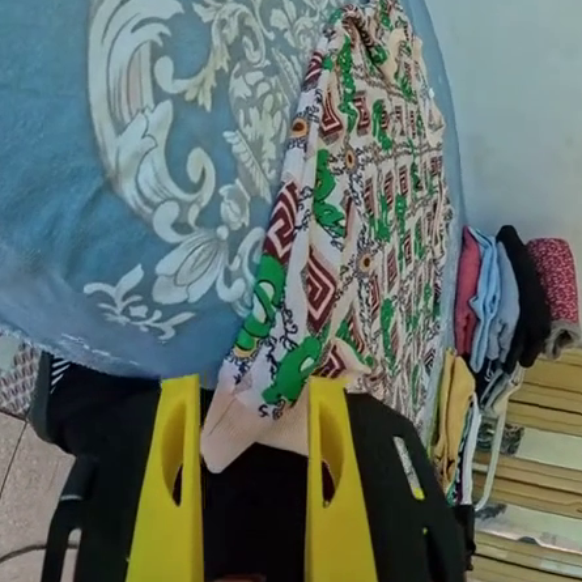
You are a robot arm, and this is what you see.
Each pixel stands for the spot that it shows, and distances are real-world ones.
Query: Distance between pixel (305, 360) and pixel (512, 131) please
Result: around 101 cm
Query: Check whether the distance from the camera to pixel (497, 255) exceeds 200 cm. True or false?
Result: false
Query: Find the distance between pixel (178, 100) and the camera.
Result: around 13 cm
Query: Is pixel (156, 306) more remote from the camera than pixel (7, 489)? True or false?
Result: false
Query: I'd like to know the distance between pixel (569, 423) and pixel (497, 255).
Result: around 94 cm
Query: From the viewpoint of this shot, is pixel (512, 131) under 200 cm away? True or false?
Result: true
